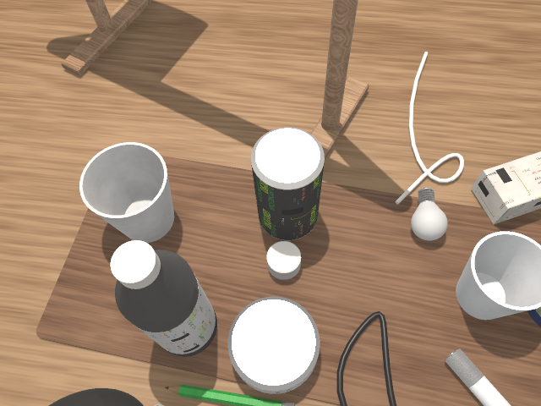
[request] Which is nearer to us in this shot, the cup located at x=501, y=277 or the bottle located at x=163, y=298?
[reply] the bottle
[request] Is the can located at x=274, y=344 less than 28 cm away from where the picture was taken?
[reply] no
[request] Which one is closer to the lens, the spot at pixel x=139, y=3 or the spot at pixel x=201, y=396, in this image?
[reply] the spot at pixel x=201, y=396
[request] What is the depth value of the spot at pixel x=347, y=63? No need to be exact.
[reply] roughly 47 cm
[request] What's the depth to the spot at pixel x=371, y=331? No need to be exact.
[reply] roughly 47 cm
